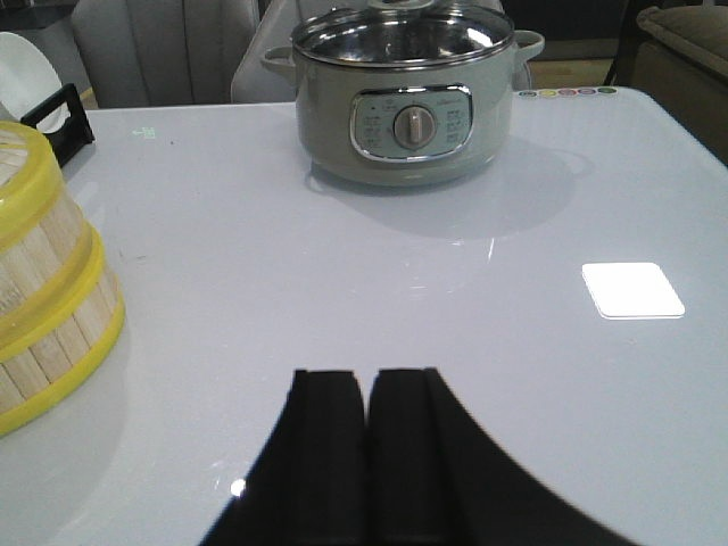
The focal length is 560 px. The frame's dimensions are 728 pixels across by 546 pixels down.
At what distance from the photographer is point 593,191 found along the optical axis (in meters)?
0.59

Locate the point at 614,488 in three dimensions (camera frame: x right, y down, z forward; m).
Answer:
(0.146, 0.131, 0.323)

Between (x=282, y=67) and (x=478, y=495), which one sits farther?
(x=282, y=67)

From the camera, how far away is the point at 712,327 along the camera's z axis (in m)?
0.42

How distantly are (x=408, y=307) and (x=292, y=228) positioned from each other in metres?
0.17

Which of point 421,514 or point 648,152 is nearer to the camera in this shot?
point 421,514

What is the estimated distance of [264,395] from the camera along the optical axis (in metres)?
0.39

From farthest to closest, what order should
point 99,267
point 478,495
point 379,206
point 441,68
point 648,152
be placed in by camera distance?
point 648,152, point 379,206, point 441,68, point 99,267, point 478,495

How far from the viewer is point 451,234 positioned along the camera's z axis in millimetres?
537

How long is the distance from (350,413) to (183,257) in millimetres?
468

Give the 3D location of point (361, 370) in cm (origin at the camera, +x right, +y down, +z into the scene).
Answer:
(0.1, 7.9, 39.9)

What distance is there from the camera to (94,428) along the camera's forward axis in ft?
1.24

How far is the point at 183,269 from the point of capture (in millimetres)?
519

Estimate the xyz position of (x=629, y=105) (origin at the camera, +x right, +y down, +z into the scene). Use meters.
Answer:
(0.368, -0.211, 0.772)

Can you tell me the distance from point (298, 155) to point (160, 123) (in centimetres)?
24.2

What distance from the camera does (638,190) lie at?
58.9 centimetres

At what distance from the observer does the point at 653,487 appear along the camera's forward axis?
323mm

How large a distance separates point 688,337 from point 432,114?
285mm

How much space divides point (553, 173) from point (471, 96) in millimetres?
152

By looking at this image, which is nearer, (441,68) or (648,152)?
(441,68)

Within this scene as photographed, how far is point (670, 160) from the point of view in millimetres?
640

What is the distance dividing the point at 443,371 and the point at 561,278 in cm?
14.8

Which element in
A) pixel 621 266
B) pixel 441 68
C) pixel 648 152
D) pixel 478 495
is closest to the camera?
pixel 478 495
